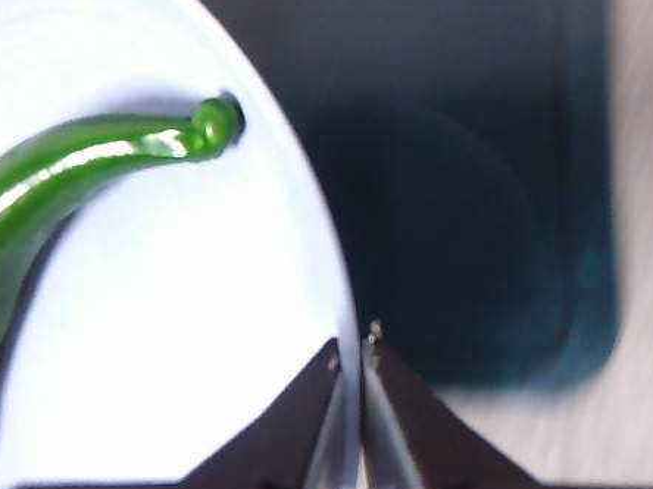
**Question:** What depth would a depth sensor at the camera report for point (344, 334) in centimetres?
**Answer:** 12.0

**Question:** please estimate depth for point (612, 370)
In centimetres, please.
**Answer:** 18.6

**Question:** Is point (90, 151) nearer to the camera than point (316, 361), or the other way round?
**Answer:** point (316, 361)

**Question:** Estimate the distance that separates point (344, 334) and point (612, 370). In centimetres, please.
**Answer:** 10.4

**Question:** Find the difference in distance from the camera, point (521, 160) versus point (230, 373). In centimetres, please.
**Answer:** 4.1

